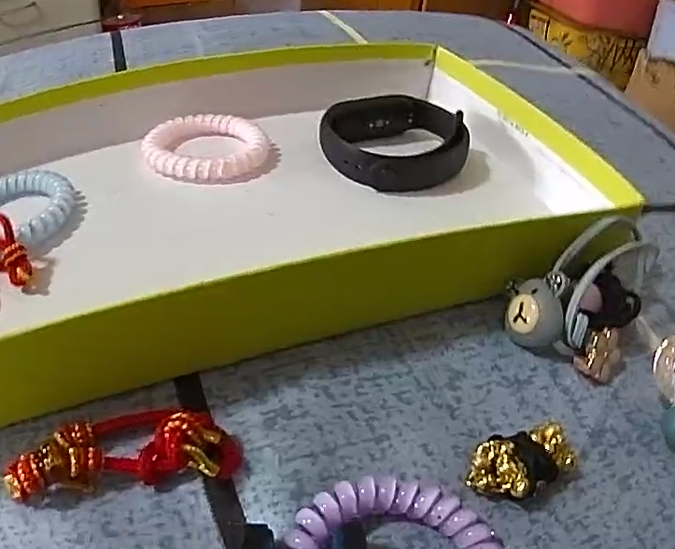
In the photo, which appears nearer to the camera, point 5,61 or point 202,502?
point 202,502

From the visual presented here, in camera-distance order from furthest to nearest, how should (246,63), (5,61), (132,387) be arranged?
(5,61) → (246,63) → (132,387)

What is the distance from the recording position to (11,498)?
115 mm

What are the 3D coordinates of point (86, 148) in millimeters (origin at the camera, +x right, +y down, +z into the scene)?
(-110, -60, 237)

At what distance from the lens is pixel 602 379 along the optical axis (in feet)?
0.54

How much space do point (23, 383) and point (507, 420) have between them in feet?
0.42

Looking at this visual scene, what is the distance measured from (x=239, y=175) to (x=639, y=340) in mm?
161

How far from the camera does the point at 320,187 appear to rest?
22.1 cm

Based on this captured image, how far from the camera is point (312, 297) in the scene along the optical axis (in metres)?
0.15

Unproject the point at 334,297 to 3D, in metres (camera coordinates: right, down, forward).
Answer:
(-0.001, 0.006, 0.152)

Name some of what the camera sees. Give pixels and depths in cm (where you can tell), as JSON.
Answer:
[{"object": "lime-green tray", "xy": [160, 346], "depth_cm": 13.6}, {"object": "red knotted bracelet", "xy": [120, 461]}, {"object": "pink coil", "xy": [210, 147]}, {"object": "black band", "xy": [390, 141]}, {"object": "purple coil bracelet", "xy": [456, 536]}]

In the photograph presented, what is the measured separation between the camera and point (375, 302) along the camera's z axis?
16.1 cm

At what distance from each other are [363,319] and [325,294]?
0.02 meters

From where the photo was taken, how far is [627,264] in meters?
0.21

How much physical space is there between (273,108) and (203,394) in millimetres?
165

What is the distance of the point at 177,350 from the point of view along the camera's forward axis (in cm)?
14.0

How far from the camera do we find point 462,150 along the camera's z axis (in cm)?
23.1

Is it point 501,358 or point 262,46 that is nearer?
point 501,358
